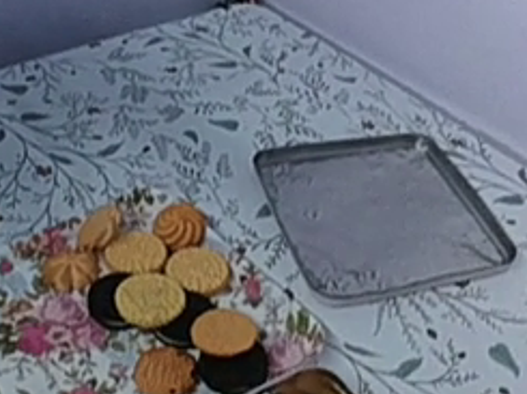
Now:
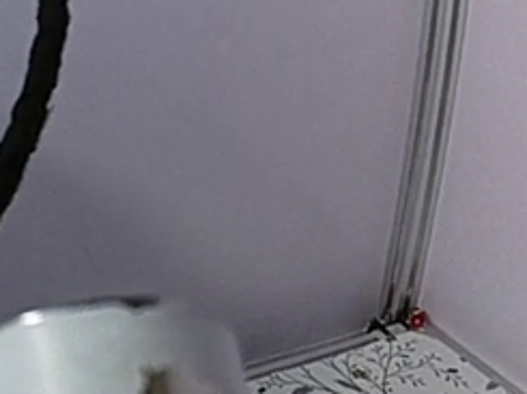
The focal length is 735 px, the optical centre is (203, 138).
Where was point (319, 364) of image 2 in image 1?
[169, 24]
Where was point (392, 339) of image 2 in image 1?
[229, 8]
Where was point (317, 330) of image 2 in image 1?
[171, 10]
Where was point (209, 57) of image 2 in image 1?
out of view
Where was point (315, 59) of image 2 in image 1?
out of view
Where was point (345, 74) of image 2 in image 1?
out of view
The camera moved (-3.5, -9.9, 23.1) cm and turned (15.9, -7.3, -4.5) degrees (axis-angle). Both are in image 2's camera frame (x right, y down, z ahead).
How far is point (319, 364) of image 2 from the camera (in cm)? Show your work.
In image 1: (169, 24)
Lens distortion: too large to triangulate
Estimated depth ≈ 66.1 cm
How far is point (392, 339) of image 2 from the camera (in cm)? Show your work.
In image 1: (229, 8)
Lens distortion: too large to triangulate
Estimated depth ≈ 70.4 cm
